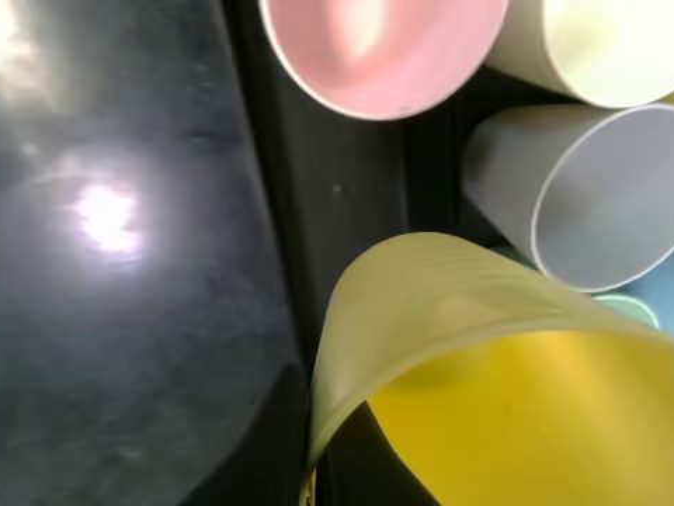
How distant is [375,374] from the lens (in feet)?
0.24

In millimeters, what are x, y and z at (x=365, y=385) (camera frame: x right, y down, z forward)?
(4, 21, 71)

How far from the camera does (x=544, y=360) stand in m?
0.14

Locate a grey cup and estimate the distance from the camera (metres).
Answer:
(587,190), 0.222 metres

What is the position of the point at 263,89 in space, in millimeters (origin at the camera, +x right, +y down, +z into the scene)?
(-36, -80, 221)

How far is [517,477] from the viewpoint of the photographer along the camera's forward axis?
0.13 metres

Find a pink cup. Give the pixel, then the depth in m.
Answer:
(384, 51), 0.212 m

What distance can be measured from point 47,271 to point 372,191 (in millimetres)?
181

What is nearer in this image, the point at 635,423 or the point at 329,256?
the point at 635,423

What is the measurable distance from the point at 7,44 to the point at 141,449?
243 millimetres

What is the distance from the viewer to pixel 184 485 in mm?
306

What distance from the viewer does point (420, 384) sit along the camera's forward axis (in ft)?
0.49

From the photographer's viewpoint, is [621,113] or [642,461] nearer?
[642,461]

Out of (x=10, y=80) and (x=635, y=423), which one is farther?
(x=10, y=80)

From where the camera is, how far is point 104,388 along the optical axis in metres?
0.26

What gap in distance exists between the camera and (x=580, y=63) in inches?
6.90

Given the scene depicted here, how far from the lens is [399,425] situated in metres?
0.14

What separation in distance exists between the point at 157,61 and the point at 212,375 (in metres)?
0.18

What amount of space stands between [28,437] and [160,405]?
82 millimetres
